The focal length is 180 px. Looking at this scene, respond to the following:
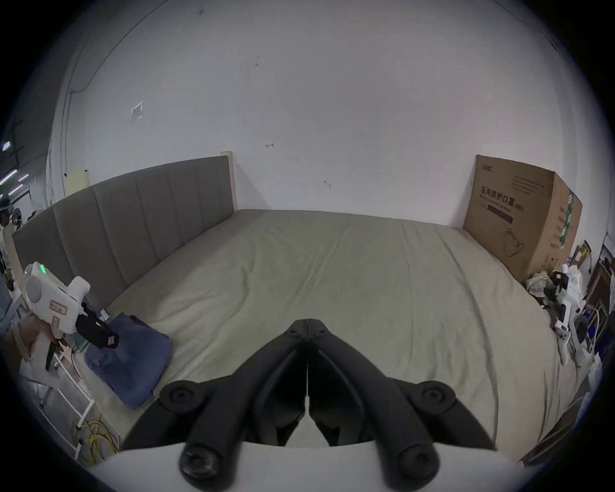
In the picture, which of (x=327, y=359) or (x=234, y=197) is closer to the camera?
(x=327, y=359)

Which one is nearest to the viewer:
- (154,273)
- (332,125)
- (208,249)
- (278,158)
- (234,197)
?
(154,273)

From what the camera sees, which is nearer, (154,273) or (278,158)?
(154,273)

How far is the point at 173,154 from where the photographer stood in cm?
101.6

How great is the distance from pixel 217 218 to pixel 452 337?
42.42 inches

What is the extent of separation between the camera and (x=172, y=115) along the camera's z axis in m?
0.866

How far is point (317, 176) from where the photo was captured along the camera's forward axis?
96.0cm

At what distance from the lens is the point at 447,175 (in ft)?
2.607

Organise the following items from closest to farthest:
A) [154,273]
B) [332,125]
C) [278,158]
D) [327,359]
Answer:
1. [327,359]
2. [154,273]
3. [332,125]
4. [278,158]

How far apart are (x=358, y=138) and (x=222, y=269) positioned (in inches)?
34.70

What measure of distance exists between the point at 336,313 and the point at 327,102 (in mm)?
975

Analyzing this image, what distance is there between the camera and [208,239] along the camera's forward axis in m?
0.718

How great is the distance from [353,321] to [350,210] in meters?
0.766

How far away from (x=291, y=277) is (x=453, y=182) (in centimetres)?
105.6

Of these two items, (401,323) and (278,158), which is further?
(278,158)

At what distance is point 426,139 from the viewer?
736 mm

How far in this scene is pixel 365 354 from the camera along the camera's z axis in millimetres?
283

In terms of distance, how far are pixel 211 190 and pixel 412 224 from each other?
1088 mm

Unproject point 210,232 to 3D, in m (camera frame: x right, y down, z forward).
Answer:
(-0.467, -0.069, 0.797)

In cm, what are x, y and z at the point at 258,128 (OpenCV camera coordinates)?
(-28.2, -67.5, 87.6)

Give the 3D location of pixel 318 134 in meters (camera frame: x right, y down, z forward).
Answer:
(0.058, -0.593, 0.849)

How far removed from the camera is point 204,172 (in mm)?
757

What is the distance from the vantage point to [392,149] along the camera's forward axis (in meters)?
0.810
